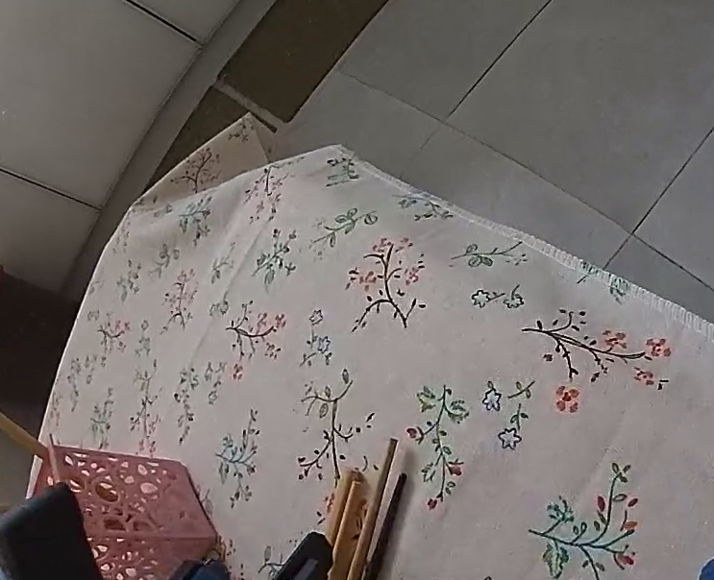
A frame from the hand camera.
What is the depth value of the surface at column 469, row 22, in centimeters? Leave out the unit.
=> 74.0
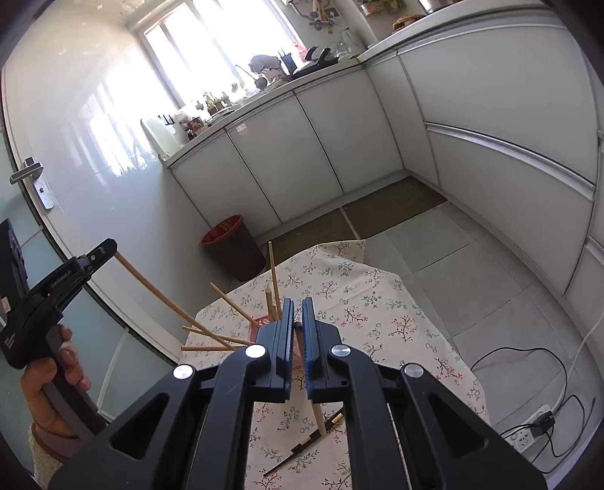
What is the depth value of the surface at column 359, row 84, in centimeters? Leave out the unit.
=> 93.8
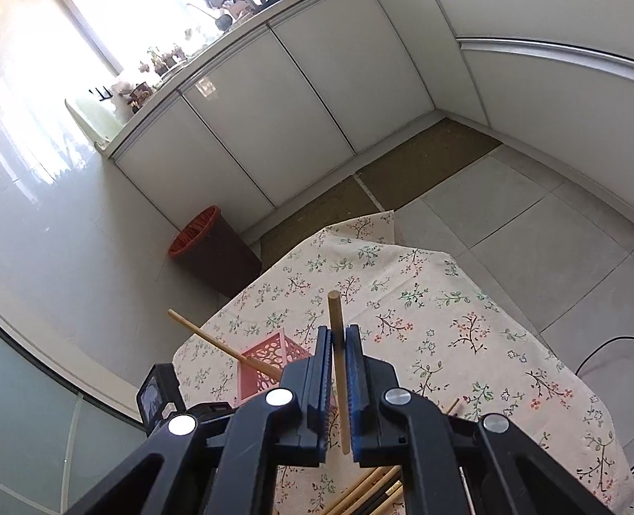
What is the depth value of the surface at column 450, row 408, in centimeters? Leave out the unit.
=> 27.1
